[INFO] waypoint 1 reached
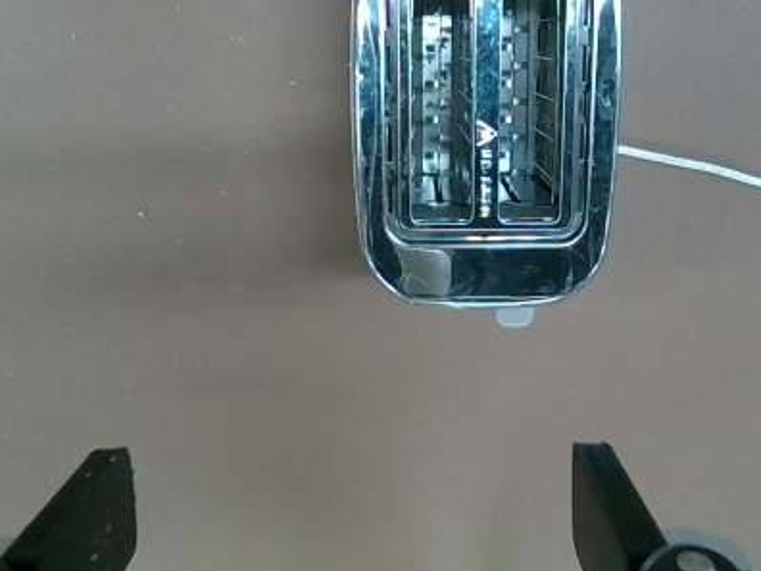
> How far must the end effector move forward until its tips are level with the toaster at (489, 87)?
27.5 cm
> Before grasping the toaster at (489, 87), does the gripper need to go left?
No
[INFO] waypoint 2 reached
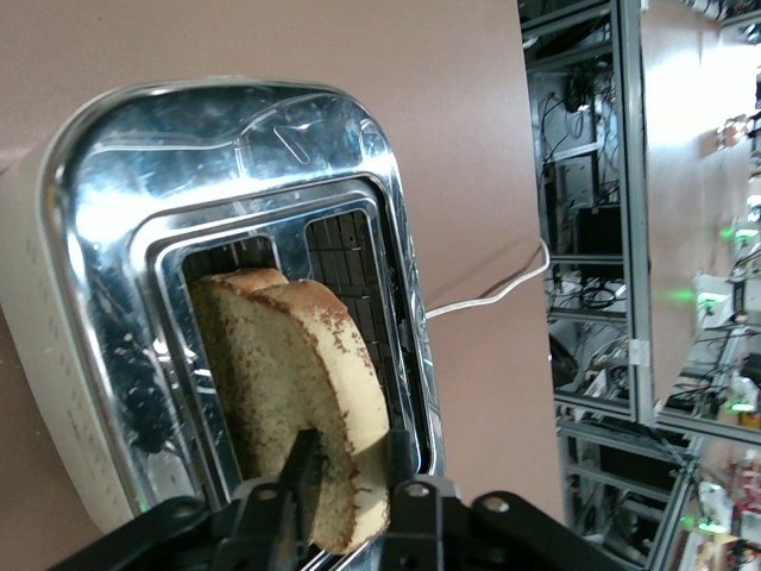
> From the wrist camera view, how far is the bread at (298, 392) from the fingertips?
3.1 cm
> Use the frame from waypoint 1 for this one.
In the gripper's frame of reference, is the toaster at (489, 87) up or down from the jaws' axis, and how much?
8.6 cm up
